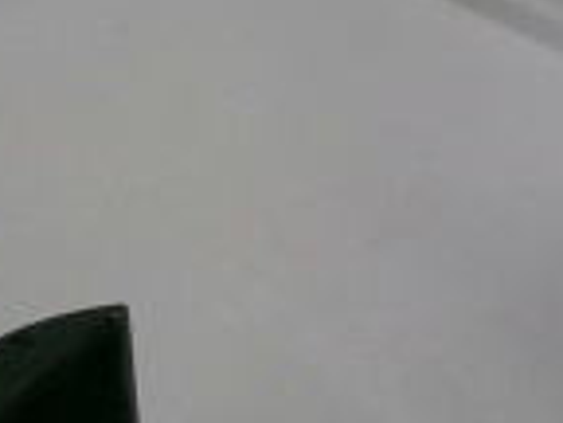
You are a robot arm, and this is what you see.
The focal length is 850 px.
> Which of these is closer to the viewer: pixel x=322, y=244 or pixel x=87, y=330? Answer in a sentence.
Pixel x=87, y=330 is nearer the lens.
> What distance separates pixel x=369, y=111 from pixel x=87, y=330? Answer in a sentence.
It comes to 0.133 metres.
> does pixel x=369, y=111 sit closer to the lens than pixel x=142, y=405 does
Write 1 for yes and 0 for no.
0
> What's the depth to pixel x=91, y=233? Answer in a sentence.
Pixel x=91, y=233 sits about 0.209 metres away.
